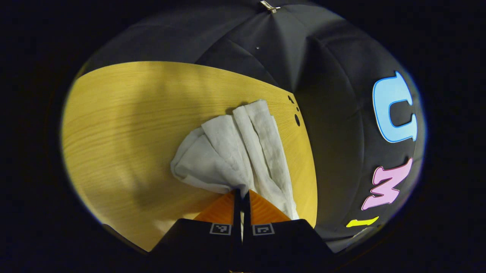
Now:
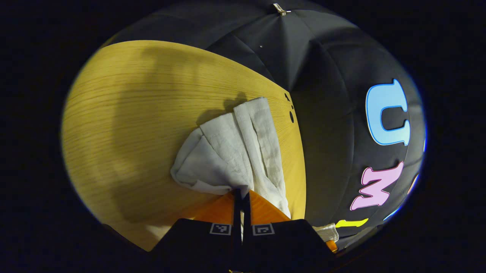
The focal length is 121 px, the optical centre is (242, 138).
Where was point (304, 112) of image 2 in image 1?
[310, 114]
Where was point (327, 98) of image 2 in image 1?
[332, 97]
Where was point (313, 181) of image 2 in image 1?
[324, 183]
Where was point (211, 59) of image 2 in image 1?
[197, 73]
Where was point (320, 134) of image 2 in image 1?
[328, 135]
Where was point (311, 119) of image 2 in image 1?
[318, 120]
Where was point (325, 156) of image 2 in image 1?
[335, 158]
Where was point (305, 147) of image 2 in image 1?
[314, 150]
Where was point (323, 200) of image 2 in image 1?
[334, 202]
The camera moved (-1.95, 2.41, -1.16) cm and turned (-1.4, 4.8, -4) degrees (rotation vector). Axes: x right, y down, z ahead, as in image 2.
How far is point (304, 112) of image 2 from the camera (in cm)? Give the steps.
In image 1: (310, 114)
Lens distortion: too large to triangulate
Depth: about 57.6 cm
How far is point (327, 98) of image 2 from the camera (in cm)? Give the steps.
In image 1: (332, 97)
Lens distortion: too large to triangulate
Depth: about 44.0 cm
